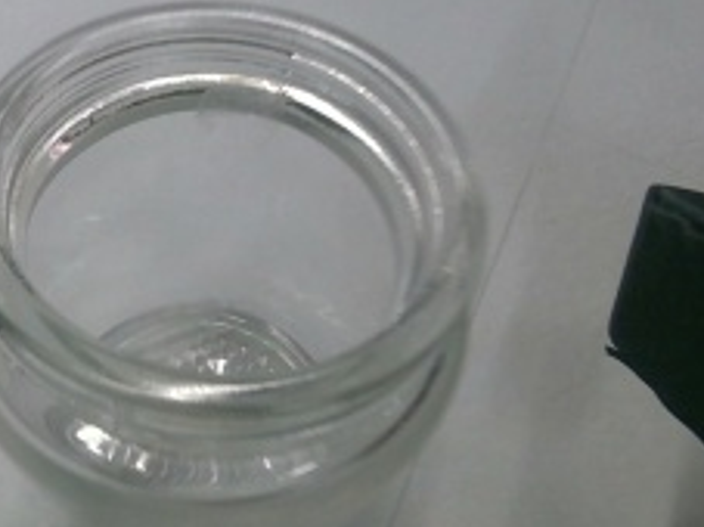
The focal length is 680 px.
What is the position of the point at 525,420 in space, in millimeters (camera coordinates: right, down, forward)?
(44, 41, 185)

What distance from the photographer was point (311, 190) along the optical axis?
19.3 centimetres

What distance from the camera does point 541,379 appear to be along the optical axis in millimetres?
193

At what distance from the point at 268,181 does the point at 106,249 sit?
0.049m

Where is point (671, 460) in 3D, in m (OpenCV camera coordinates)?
(0.081, 0.051, 0.189)

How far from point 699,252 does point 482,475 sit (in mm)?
113

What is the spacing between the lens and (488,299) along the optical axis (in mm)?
205

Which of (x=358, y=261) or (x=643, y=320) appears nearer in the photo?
(x=643, y=320)

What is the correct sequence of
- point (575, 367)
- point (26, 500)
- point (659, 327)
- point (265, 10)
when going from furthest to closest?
point (265, 10) → point (575, 367) → point (26, 500) → point (659, 327)

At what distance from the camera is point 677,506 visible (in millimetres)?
182

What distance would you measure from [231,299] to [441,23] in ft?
0.523

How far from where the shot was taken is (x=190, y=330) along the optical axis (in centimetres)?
17.0

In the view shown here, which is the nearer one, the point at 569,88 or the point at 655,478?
the point at 655,478

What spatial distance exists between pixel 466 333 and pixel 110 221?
0.103 metres

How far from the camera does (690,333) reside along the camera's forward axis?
78mm

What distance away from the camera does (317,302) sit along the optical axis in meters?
0.181

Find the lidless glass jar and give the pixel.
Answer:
[215, 299]

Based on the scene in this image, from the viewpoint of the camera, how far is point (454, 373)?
0.607ft
